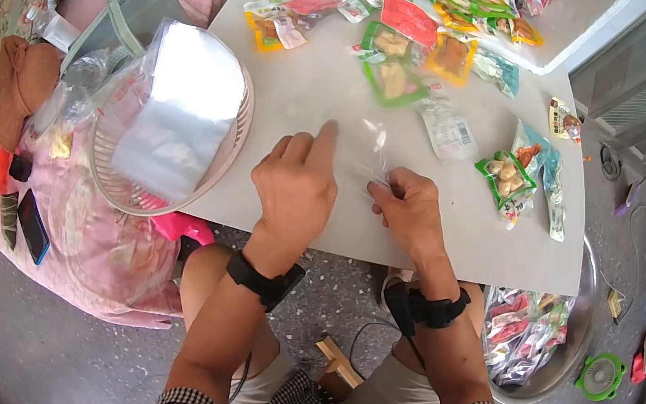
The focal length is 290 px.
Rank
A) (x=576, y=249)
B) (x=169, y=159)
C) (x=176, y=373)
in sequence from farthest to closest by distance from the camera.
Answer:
1. (x=576, y=249)
2. (x=169, y=159)
3. (x=176, y=373)

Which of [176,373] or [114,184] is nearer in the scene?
[176,373]

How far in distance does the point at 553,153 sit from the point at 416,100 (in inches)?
11.51

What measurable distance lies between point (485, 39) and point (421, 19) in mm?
135

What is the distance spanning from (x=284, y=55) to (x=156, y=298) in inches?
20.09

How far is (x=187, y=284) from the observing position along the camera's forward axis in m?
0.32

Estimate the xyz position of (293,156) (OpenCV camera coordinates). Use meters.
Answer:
(-0.026, -0.039, 0.243)

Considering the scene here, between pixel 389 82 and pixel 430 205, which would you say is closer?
pixel 430 205

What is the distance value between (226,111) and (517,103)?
0.50 m

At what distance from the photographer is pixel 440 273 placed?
286 mm

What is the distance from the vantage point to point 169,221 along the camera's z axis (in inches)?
13.58

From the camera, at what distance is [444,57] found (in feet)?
1.34

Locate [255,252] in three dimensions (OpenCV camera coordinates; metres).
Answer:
(-0.067, 0.050, 0.276)

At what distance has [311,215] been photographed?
0.827 feet

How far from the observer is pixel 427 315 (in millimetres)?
305

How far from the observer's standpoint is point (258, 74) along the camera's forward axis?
0.40m

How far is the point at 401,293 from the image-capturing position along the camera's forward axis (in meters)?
0.33

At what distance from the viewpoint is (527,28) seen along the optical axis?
1.299 feet

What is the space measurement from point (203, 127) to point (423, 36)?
0.38m

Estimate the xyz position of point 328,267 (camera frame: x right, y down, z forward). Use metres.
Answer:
(0.014, 0.186, 0.805)

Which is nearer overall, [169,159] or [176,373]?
[176,373]

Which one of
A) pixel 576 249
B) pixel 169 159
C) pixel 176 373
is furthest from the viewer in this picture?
pixel 576 249

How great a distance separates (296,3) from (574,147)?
61.7 cm
